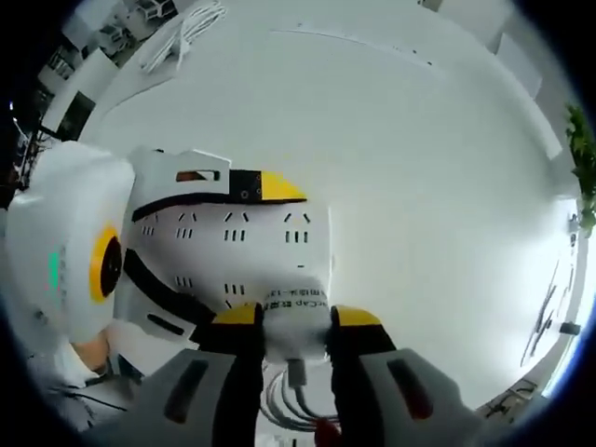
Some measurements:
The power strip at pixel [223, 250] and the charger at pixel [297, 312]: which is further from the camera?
the power strip

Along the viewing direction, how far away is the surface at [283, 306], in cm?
9 cm

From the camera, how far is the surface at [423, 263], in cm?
16 cm

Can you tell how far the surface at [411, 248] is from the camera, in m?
0.16 m

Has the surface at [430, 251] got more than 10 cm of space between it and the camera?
yes

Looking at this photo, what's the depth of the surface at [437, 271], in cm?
15 cm

